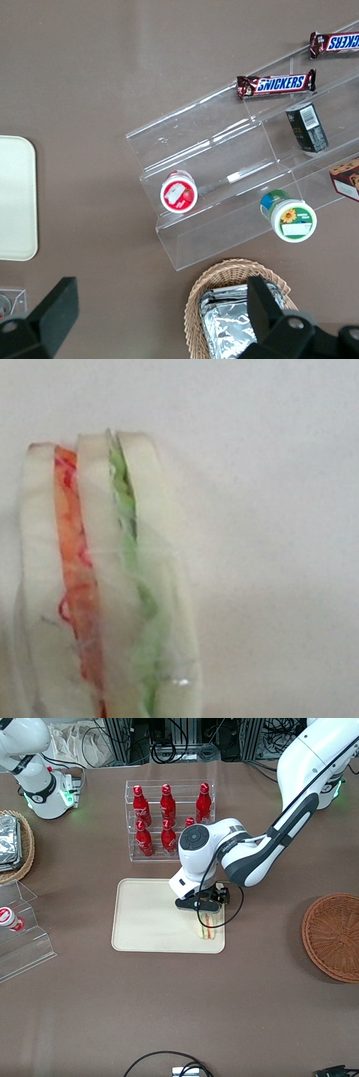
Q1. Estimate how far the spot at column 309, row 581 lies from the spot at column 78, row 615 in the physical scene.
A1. approx 94 mm

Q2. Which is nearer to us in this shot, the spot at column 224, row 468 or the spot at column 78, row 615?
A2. The spot at column 78, row 615 is in front.

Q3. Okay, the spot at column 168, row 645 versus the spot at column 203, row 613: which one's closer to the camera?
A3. The spot at column 168, row 645 is nearer the lens.

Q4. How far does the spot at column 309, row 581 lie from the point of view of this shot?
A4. Roughly 223 mm from the viewpoint.

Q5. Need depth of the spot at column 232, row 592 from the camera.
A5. About 225 mm from the camera.

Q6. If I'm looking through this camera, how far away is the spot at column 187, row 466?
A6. Maybe 224 mm.

